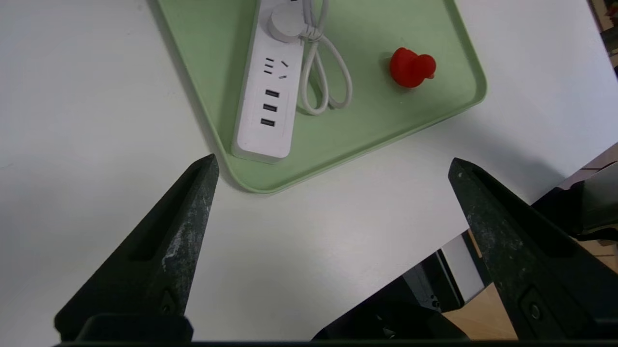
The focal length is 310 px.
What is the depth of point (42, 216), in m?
0.230
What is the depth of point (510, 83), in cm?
46.9
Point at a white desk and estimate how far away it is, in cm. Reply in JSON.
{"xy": [87, 86], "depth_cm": 25.4}
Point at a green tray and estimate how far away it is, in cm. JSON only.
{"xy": [434, 108], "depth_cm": 39.7}
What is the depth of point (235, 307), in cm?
27.3
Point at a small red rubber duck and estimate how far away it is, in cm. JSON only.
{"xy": [412, 68], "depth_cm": 35.9}
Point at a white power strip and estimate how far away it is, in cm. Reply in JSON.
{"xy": [270, 91], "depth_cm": 27.9}
